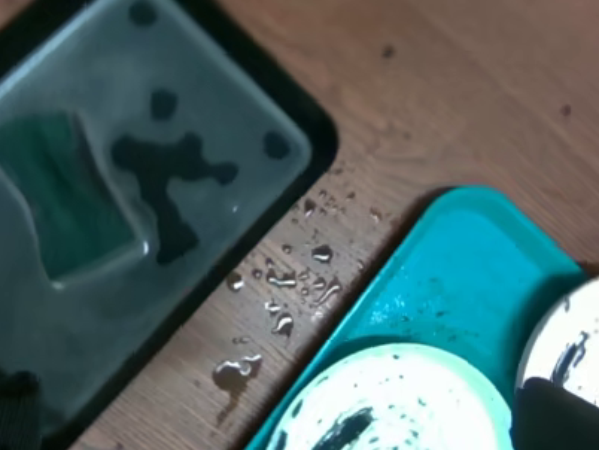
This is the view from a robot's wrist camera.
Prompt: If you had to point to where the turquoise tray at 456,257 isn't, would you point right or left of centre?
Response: left

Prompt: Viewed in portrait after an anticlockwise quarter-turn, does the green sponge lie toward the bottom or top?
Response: bottom

